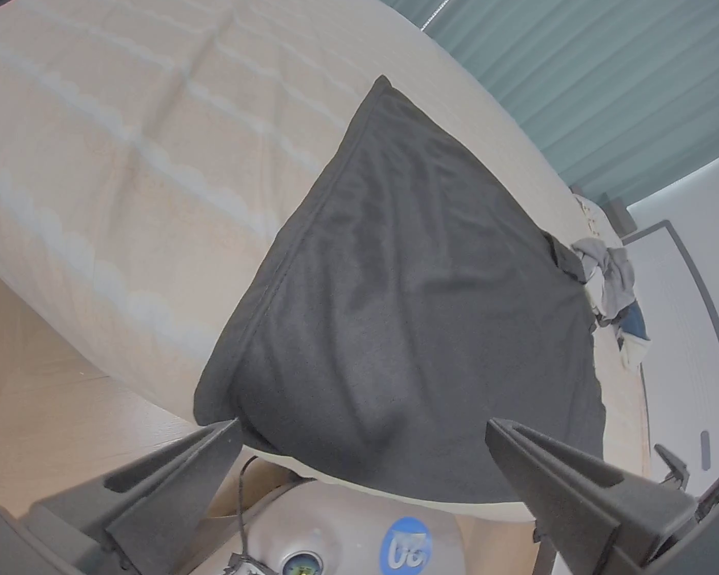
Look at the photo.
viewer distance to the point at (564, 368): 29.9 centimeters
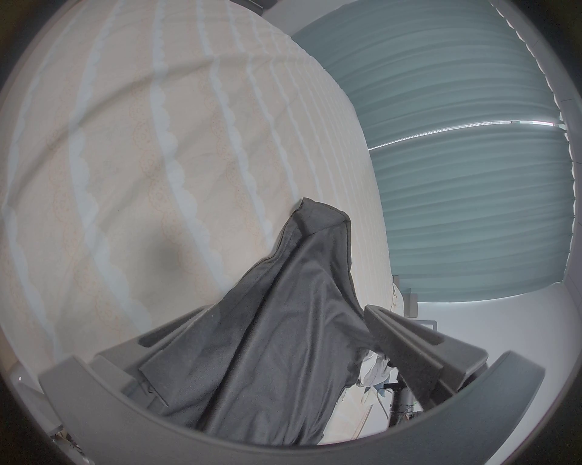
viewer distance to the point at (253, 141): 17.7 centimeters
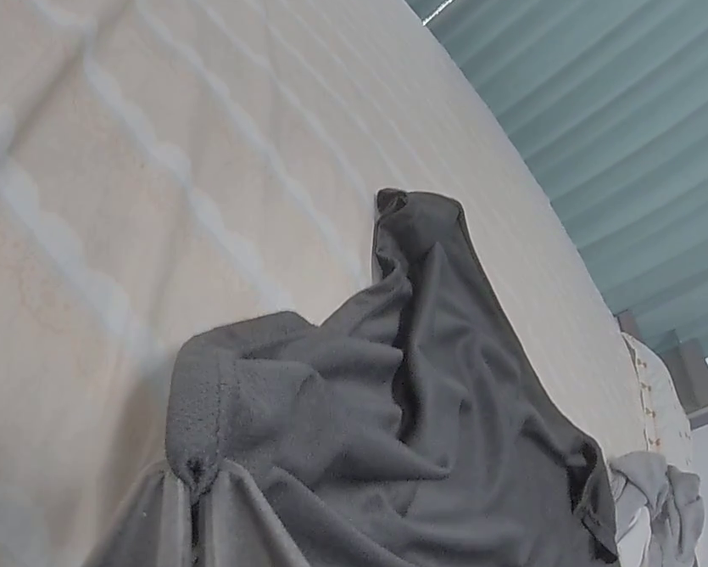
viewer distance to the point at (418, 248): 32.9 centimeters
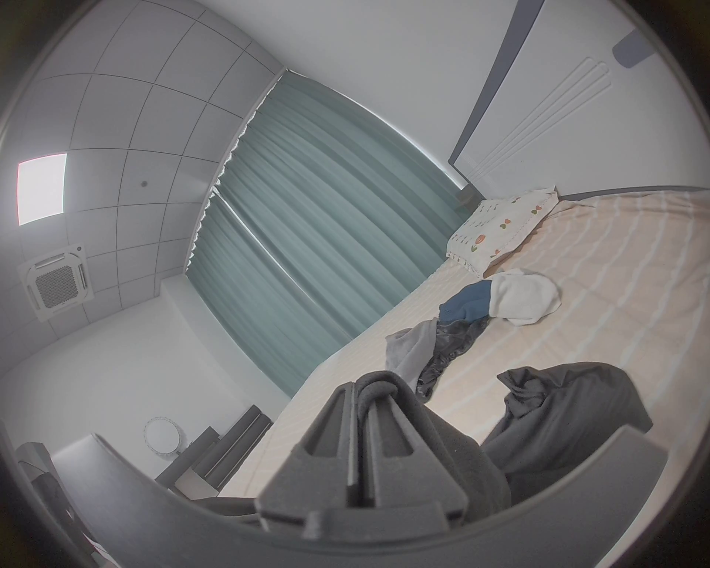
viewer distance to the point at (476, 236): 68.6 centimeters
